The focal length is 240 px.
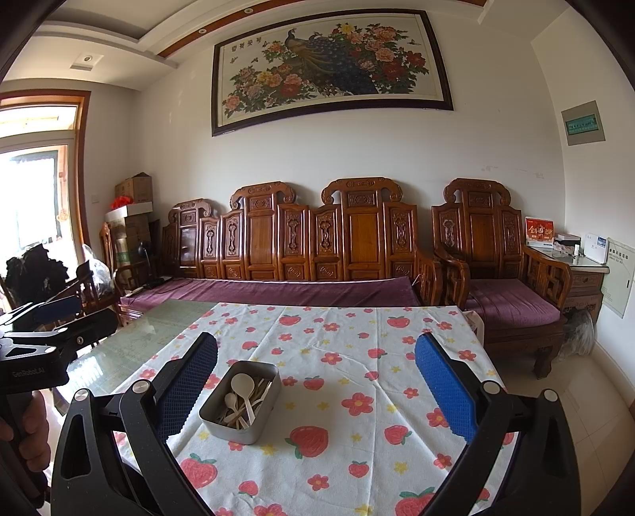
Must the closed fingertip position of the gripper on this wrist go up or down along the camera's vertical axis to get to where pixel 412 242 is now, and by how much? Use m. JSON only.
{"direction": "up", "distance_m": 0.195}

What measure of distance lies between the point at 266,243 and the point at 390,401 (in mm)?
1392

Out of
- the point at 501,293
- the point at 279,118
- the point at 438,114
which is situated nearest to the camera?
the point at 501,293

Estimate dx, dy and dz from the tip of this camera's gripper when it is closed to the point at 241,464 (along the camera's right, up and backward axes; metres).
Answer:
(-0.136, -0.318, -0.189)

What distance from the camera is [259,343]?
0.725 meters

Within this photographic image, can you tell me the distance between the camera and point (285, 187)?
1.596 m

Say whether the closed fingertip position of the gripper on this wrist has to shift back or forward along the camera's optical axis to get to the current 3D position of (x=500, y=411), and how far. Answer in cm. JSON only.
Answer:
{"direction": "back", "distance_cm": 7.7}

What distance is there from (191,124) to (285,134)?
91.9 cm

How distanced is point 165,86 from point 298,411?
110.80 inches

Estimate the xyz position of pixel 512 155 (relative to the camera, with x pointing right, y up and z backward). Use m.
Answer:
(1.392, 0.792, -1.168)

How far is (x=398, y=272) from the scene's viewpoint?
146.7cm

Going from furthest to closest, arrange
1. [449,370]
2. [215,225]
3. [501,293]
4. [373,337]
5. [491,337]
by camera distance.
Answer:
[215,225] → [501,293] → [491,337] → [373,337] → [449,370]

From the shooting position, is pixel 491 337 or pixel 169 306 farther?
pixel 169 306

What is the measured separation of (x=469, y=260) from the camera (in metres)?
1.336

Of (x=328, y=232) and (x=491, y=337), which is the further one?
(x=328, y=232)

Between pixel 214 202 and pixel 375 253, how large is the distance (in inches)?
50.98

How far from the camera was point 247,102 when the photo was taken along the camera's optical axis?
4.905 ft

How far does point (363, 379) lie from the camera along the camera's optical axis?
0.538 metres

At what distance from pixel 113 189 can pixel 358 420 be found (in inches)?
114.26

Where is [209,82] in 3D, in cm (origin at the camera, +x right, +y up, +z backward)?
(-92.0, 159.9, -150.5)

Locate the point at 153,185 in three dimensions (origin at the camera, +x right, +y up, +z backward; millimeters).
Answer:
(-1581, 800, -1898)

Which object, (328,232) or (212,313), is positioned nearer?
(212,313)

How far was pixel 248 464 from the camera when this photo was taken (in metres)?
0.320

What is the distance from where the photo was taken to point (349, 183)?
58.71 inches

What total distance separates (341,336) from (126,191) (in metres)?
2.304

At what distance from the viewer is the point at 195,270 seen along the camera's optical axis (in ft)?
6.026

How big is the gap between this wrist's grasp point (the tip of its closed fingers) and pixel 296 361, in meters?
0.550
